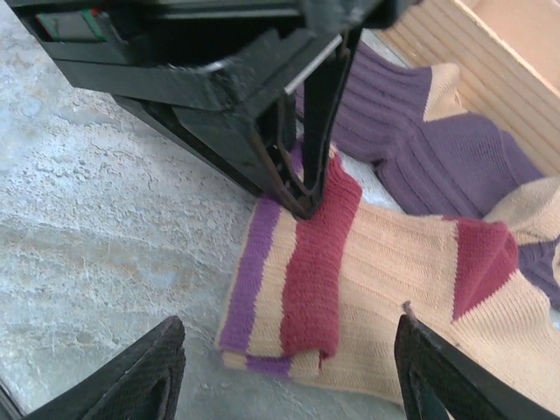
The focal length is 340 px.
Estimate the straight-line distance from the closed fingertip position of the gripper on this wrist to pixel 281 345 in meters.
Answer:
0.021

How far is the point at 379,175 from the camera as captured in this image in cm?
18.5

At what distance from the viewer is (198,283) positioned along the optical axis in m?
0.136

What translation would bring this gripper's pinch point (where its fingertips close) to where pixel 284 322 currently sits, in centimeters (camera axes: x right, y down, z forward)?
(-0.2, 0.3, 2.1)

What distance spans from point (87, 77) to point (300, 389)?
0.126 metres

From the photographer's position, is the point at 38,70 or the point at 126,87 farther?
the point at 38,70

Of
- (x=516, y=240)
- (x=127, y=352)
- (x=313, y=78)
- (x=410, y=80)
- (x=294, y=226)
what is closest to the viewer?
(x=127, y=352)

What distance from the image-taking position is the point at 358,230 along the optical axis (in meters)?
0.150

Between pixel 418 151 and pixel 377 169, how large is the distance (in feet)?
0.097

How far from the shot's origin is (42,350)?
11.1 cm

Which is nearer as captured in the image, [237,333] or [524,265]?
[237,333]

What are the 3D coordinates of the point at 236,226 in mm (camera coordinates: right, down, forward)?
(-21, 7, 151)

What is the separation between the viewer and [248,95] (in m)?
0.066

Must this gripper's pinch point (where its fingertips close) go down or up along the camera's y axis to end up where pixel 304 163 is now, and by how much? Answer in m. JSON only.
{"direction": "up", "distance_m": 0.053}

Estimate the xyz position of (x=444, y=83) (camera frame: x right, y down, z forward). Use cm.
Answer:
(10.1, -7.9, 21.1)

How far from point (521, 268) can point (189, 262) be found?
0.170 metres

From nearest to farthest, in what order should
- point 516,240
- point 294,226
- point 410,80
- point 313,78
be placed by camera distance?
1. point 313,78
2. point 294,226
3. point 516,240
4. point 410,80

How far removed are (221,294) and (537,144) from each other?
216 millimetres

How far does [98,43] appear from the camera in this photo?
7.3 cm

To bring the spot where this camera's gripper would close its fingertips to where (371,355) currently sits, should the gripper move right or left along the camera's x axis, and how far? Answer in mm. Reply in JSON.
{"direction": "right", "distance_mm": 31}

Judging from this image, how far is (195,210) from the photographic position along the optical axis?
149 millimetres

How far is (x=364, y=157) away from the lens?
18.5 cm

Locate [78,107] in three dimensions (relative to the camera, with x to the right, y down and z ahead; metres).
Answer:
(-0.092, -0.046, 0.152)

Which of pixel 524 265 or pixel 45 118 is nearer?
pixel 45 118

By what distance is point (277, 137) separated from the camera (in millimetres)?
82

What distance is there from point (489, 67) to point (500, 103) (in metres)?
0.024

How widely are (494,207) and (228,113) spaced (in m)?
0.176
